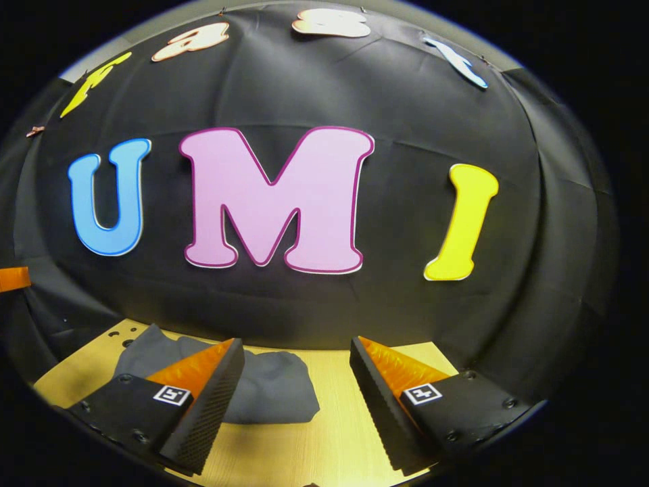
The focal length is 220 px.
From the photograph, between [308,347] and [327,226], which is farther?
[308,347]

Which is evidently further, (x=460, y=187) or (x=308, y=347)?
(x=308, y=347)

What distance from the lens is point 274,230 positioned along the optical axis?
373mm

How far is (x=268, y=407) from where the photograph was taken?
1.051ft

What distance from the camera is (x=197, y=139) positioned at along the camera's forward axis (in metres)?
0.29

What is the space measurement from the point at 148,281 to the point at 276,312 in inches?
13.36

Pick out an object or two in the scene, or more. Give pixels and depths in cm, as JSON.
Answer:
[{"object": "light wooden table", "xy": [336, 378], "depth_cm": 45.4}]

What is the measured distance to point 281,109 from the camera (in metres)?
0.30

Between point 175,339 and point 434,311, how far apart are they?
775mm

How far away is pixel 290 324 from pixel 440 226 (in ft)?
1.39

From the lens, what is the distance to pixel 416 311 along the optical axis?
0.50 meters

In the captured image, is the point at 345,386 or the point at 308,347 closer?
the point at 345,386

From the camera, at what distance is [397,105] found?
309 millimetres

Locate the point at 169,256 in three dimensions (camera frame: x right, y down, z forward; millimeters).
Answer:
(-328, 30, 376)

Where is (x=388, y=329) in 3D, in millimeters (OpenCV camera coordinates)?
(179, 258, 530)

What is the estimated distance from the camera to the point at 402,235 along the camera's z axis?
40.4 centimetres

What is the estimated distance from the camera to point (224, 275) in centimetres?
40.4

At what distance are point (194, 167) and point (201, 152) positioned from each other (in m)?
0.03
